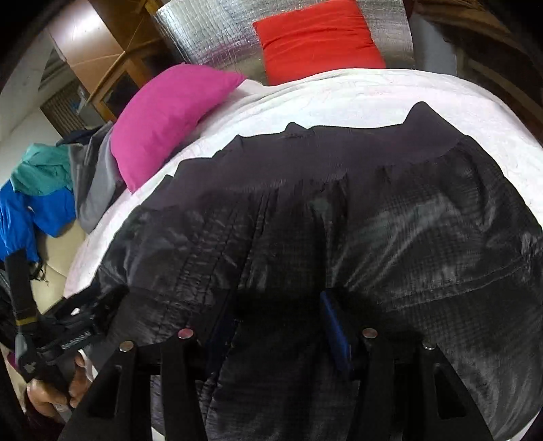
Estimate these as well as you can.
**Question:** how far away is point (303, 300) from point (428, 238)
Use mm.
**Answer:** About 77 mm, straight-line.

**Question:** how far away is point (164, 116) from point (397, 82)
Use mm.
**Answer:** About 532 mm, straight-line.

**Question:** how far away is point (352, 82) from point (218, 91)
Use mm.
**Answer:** About 303 mm, straight-line.

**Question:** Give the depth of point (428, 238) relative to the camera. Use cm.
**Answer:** 9.2 cm, roughly.

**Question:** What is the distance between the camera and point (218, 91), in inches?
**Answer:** 14.5 in.

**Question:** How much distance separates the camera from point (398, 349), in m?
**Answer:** Looks like 0.062 m.

